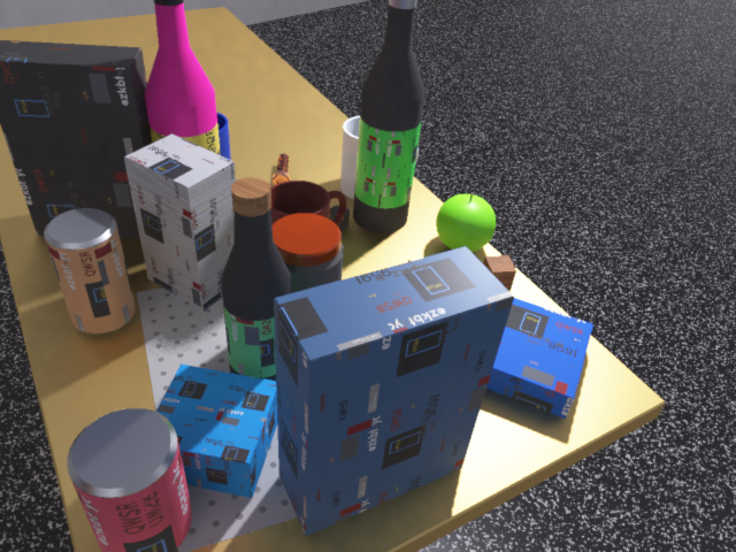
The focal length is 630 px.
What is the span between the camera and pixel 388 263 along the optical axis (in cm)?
79.8

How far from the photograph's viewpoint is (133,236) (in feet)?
2.611

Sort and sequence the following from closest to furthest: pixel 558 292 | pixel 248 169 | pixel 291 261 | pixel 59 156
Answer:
pixel 291 261 < pixel 59 156 < pixel 248 169 < pixel 558 292

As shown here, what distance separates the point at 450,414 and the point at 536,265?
1.516 m

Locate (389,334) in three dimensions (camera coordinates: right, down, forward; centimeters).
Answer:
(1.4, 3.7, 40.2)

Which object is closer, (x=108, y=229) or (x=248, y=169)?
(x=108, y=229)

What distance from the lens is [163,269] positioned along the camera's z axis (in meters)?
0.709

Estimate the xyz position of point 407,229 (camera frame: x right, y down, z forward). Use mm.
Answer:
(54, -63, 857)

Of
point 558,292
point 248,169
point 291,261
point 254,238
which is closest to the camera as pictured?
point 254,238

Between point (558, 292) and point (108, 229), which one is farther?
point (558, 292)

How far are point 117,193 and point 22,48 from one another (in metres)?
0.179

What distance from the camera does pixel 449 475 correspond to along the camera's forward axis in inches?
22.56

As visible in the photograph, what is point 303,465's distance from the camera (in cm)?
46.3

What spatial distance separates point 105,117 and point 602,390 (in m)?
0.610

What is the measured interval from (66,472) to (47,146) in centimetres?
36.8

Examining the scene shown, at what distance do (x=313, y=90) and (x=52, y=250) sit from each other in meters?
0.682

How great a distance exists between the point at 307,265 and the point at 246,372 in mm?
115

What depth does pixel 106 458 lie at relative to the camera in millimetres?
437

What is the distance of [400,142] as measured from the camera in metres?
0.760

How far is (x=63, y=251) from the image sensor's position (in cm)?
59.4

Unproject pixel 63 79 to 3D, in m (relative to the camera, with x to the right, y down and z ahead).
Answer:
(-0.319, -0.206, 0.660)

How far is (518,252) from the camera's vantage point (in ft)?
6.512
